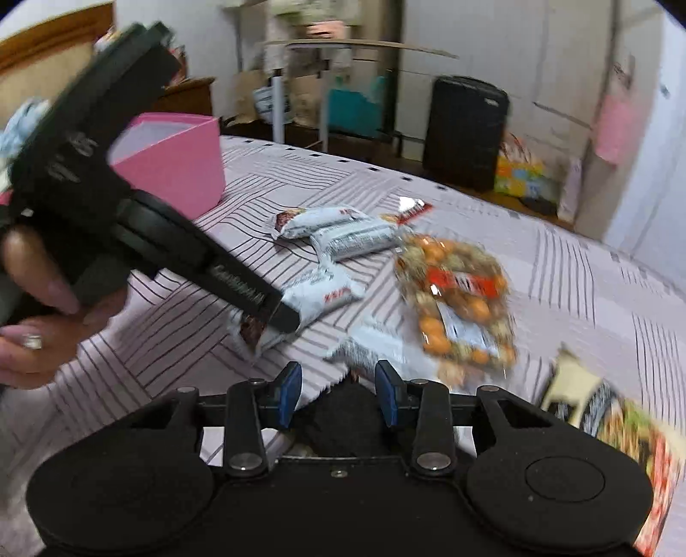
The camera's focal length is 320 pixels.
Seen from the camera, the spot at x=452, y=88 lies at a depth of 111.1 centimeters.
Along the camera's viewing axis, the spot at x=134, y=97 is 9.8 centimeters out.
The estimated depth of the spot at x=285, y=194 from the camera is 38.4 centimeters.
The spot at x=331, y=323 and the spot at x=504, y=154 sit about 155.3 centimeters from each other.
